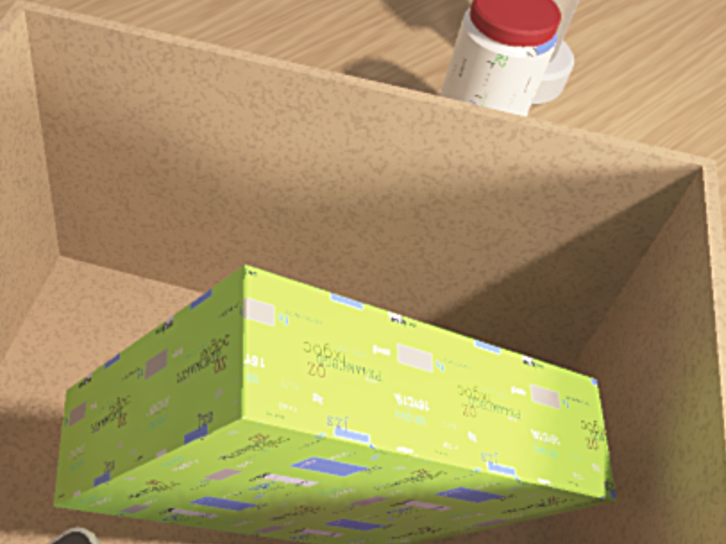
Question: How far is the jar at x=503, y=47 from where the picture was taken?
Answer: approx. 69.2 cm

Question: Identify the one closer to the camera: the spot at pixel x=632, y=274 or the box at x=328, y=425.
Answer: the box at x=328, y=425

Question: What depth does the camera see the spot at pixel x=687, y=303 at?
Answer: approx. 46.4 cm

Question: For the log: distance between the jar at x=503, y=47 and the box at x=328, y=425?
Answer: approx. 45.0 cm

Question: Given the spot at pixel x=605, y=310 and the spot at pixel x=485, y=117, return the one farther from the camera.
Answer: the spot at pixel x=605, y=310

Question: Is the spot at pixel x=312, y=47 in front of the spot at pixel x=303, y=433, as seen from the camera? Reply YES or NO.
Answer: NO

